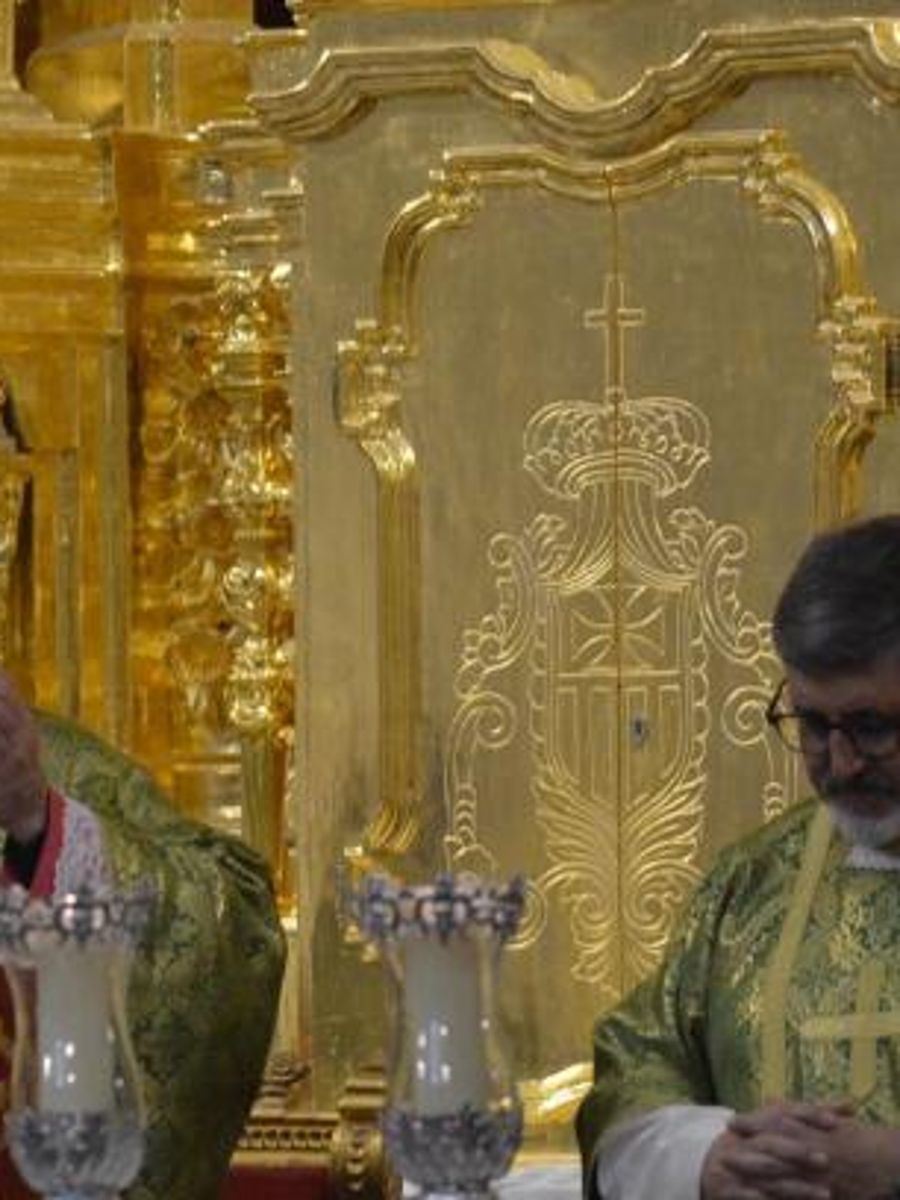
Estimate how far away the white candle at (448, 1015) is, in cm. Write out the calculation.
Edge pixels: (439, 937), (445, 1115)
Physical size ≈ 17.7 cm
Size in the image = √((445 − 439)² + (1115 − 937)²) = 178 px
Focal length ≈ 11230 px
Distance from the camera = focal length × physical size ÷ size in the image = 11230 × 17.7 ÷ 178 = 1116.7 cm
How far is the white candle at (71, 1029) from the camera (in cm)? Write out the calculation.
Edge pixels: (76, 943), (76, 1114)
Physical size ≈ 16.7 cm
Size in the image = 1114 − 943 = 171 px
Distance from the camera = focal length × physical size ÷ size in the image = 11230 × 16.7 ÷ 171 = 1096.7 cm
